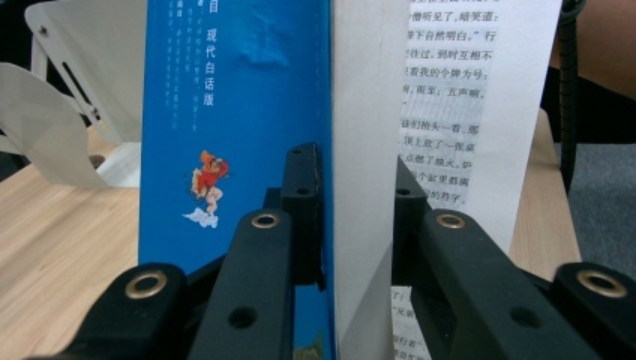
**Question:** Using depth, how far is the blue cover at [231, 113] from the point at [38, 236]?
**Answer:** About 28.7 cm.

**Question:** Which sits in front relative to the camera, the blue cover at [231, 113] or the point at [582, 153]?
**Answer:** The blue cover at [231, 113].

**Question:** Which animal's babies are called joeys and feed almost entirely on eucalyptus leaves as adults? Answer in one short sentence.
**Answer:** That animal is the koala.

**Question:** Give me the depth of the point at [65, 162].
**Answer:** About 32.4 cm.

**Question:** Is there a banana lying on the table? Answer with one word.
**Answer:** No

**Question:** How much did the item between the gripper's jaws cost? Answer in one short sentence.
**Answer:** The photo doesn't show a price, so I can't tell.

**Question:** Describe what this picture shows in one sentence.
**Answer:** A black gripper is positioned around an upright book with a blue cover and Chinese text, above a light wooden table with a white object behind it.

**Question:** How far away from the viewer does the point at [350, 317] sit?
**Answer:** About 7.6 cm.

